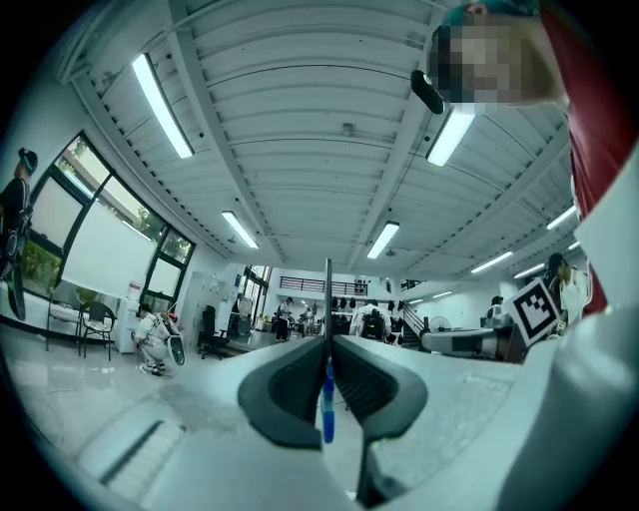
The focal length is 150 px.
### depth from camera for point (452,287)
420 centimetres

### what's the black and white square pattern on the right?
a fiducial marker

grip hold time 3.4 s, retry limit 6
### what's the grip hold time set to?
3.4 s

### Okay, point (369,169) versus the ribbed white ceiling at (299,120): which one's closer to the camera?
the ribbed white ceiling at (299,120)

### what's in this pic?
A fisheye view from a gripper with black ribbed fingers in a large white-ceilinged workspace, with a person in red leaning in at the upper right and other people around the room.

